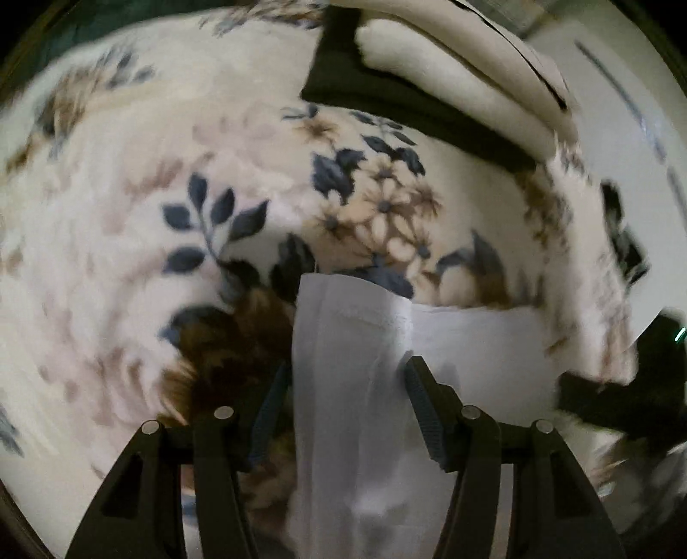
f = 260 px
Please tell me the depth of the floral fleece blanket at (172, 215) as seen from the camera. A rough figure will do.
approx. 14 cm

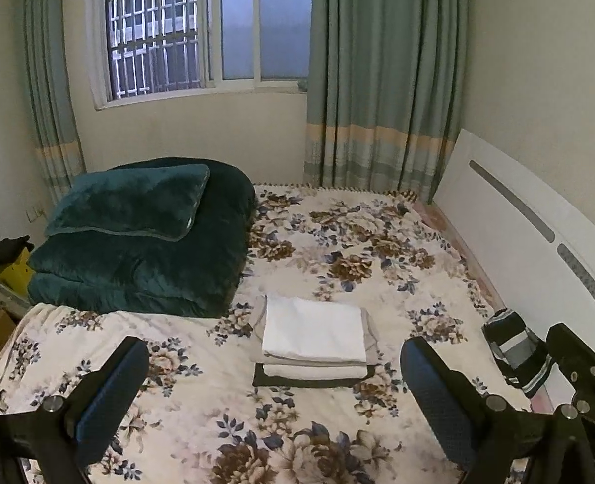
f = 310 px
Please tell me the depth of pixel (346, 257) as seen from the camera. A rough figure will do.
approx. 143 cm

